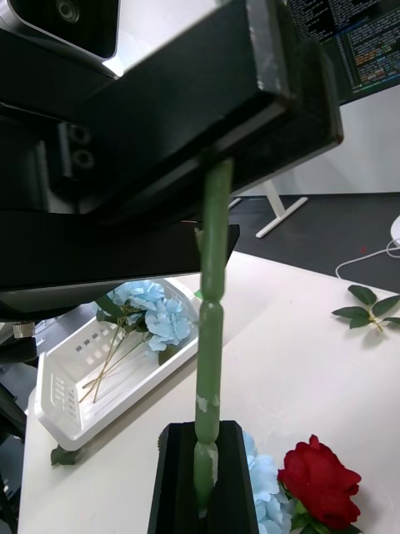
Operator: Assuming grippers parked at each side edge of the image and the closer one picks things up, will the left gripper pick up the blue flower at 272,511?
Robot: No
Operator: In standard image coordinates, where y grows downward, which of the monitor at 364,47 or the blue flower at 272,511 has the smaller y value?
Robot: The monitor
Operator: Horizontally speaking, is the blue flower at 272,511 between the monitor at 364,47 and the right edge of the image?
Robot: No
